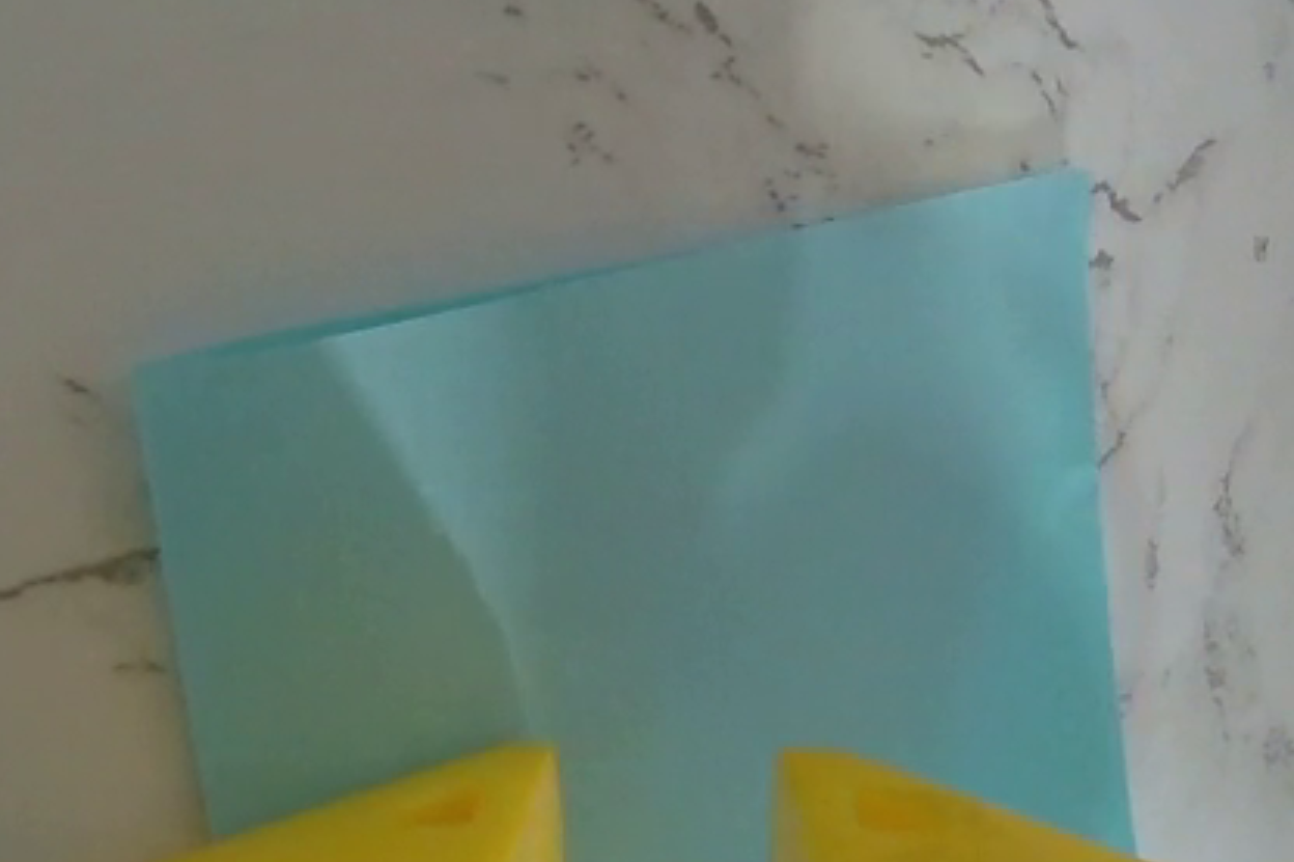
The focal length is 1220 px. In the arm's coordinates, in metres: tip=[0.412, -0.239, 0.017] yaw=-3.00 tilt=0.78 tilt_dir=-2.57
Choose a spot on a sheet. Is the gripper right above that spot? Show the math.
Sheet: pixel (692, 502)
Where the gripper would land: (627, 786)
Offset right in the picture ≈ 0.006 m
Offset up in the picture ≈ 0.022 m
Picture right, in the arm's axes = (cos(yaw), sin(yaw)) = (cos(-3.00), sin(-3.00)) = (-0.990, -0.141)
Picture up, in the arm's axes = (-sin(yaw), cos(yaw)) = (0.141, -0.990)
Move = offset right × picture right + offset up × picture up = 0.006 × (-0.990, -0.141) + 0.022 × (0.141, -0.990) = (-0.003, -0.023) m
Target = tip + move = (0.412, -0.239) + (-0.003, -0.023) = (0.409, -0.262) m
Length of the move = √((-0.003)² + (-0.023)²) = 0.023 m
Lined up (within 0.02 m)? 0.023 ≥ 0.02, so no
